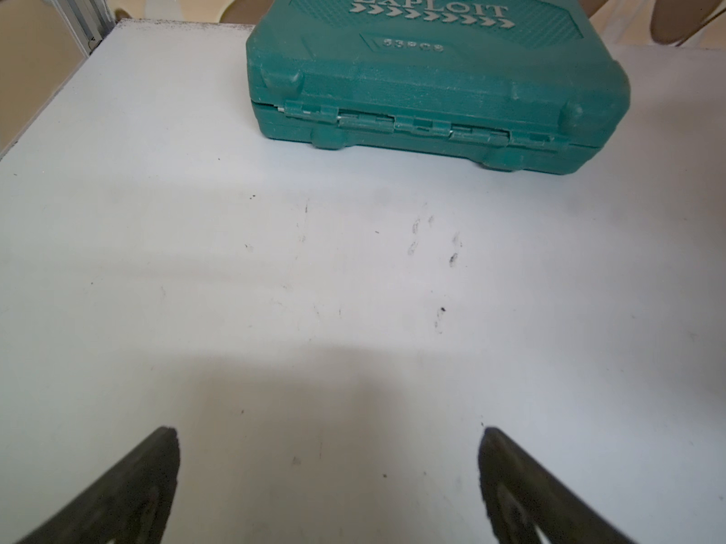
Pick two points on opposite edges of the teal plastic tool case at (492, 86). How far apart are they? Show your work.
Physical span: about 22.6 cm
Endpoints: (249, 86), (628, 86)
Span in pixels = 628 - 249 = 379 px
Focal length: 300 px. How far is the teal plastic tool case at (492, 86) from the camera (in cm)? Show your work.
Depth = focal length * physical span / span in pixels = 300 * 22.6 / 379 = 17.9 cm
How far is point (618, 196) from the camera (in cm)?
20.5
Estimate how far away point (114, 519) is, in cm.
6.9
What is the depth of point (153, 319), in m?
0.158
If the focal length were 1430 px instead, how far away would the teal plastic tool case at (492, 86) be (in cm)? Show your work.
Depth = focal length * physical span / span in pixels = 1430 * 22.6 / 379 = 85.3 cm
